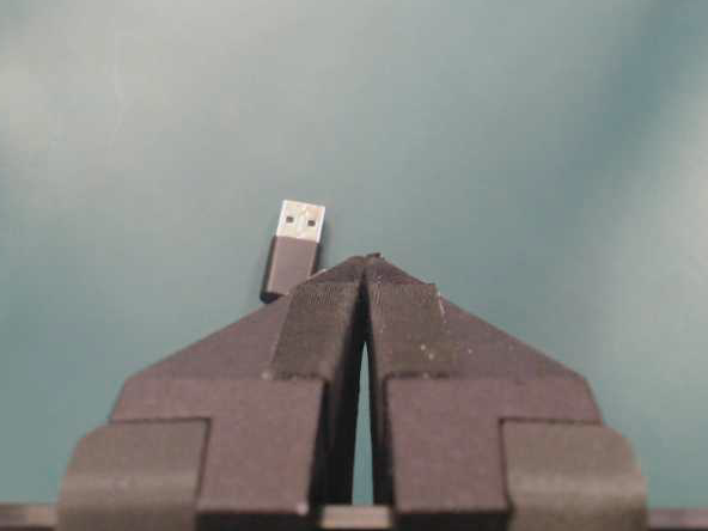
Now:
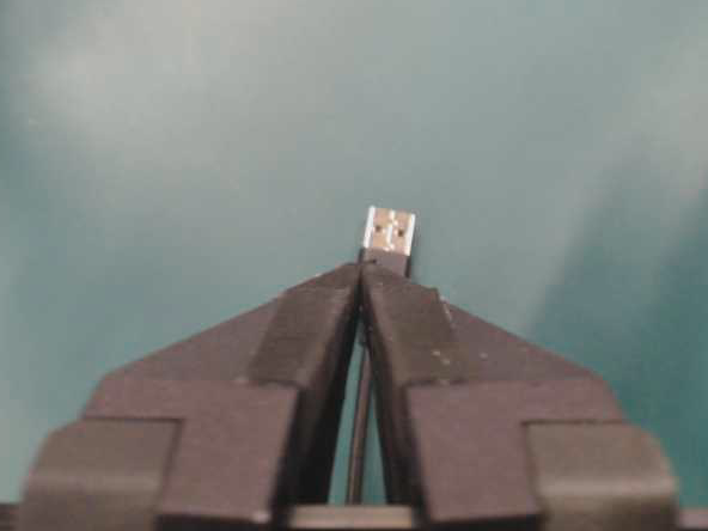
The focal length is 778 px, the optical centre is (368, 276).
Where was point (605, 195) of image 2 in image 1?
[504, 192]
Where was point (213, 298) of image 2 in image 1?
[130, 281]
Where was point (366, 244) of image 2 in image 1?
[278, 233]
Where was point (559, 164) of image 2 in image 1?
[460, 165]
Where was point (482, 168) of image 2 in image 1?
[389, 167]
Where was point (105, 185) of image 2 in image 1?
[27, 180]
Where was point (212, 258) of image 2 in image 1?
[129, 246]
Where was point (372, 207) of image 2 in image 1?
[285, 200]
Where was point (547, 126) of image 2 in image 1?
[449, 132]
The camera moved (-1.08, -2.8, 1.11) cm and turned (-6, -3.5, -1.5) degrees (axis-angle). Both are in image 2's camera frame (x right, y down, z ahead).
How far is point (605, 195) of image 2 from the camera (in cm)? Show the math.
Same point in image 1: (504, 192)
Lens distortion: small
With the camera's turn undone = (504, 192) rotated by (6, 3.5, 1.5) degrees = (560, 111)
Shift in y = 111 − 195 = -84 px
Pixels from centre = 111 − 276 = -165 px
Depth = (focal length × move down − pixels from centre × move ahead) ÷ shift = (778 × (-2.8) − (-165) × 1.11) ÷ (-84) = (-2178.4 − (-183.15)) ÷ (-84) = -1995.25 ÷ (-84) = 23.8 cm
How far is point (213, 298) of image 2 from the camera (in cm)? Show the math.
Same point in image 1: (130, 281)
Lens distortion: small
With the camera's turn undone = (130, 281) rotated by (6, 3.5, 1.5) degrees = (181, 194)
Shift in y = 194 − 298 = -104 px
Pixels from centre = 194 − 276 = -82 px
Depth = (focal length × move down − pixels from centre × move ahead) ÷ shift = (778 × (-2.8) − (-82) × 1.11) ÷ (-104) = (-2178.4 − (-91.02)) ÷ (-104) = -2087.38 ÷ (-104) = 20.1 cm
